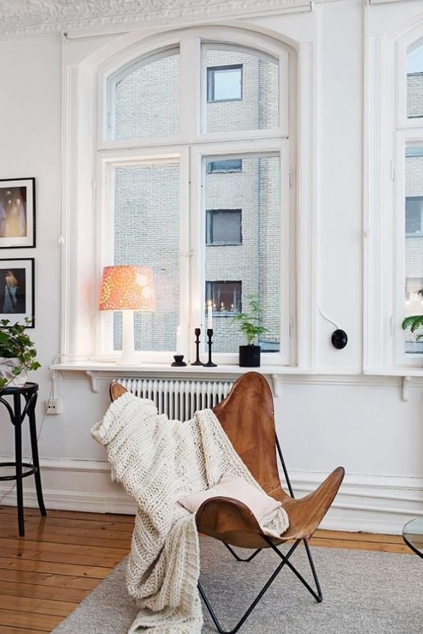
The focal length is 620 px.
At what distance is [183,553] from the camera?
2.24 meters

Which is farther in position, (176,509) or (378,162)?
(378,162)

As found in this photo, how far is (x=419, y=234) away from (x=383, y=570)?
1.82 meters

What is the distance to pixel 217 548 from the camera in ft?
10.1

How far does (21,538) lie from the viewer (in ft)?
10.8

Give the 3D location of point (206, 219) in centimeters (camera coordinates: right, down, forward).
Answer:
(-3, -61, 389)

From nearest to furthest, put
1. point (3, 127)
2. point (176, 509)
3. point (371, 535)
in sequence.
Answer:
point (176, 509) → point (371, 535) → point (3, 127)

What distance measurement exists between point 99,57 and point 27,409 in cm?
224

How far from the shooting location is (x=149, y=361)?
3.88 metres

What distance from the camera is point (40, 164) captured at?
3.94m

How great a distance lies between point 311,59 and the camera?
357cm

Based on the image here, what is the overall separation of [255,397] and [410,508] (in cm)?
119

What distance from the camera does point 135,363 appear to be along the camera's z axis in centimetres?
373

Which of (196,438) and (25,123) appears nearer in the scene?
(196,438)

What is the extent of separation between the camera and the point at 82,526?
3.50 metres

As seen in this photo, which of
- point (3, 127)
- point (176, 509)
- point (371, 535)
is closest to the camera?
point (176, 509)

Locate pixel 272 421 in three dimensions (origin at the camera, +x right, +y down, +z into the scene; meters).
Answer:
(0.29, 0.49, 2.94)

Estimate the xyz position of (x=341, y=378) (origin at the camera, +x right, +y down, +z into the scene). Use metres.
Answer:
(0.73, 0.34, 3.49)

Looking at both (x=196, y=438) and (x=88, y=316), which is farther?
(x=88, y=316)

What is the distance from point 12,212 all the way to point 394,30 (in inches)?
99.5

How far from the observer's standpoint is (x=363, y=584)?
2.68 metres

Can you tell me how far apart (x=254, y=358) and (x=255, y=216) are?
0.88m

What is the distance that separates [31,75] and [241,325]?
2.09 m
